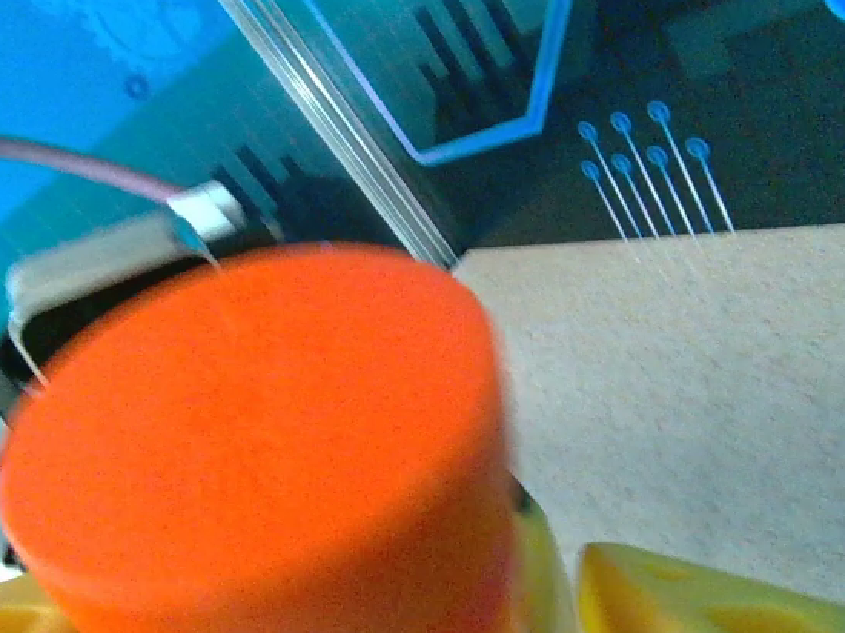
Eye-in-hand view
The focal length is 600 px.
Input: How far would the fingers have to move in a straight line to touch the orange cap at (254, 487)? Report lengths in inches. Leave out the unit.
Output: 2.0
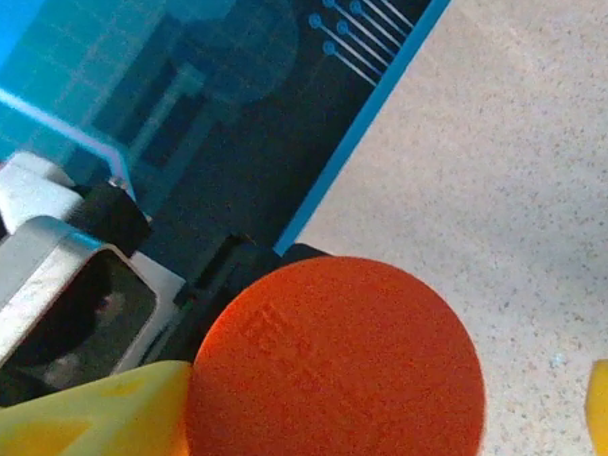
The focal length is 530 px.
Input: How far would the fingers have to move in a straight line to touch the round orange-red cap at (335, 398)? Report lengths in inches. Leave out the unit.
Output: 0.4
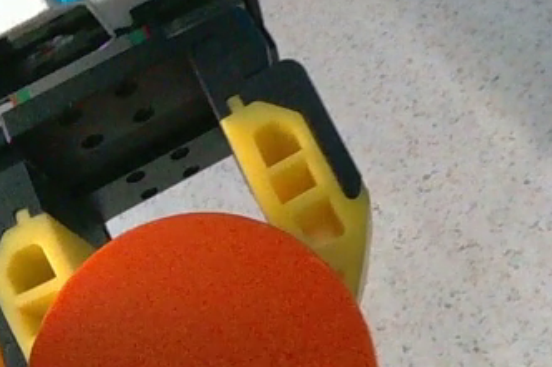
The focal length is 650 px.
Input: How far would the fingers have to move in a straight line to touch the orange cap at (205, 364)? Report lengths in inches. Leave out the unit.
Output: 0.5
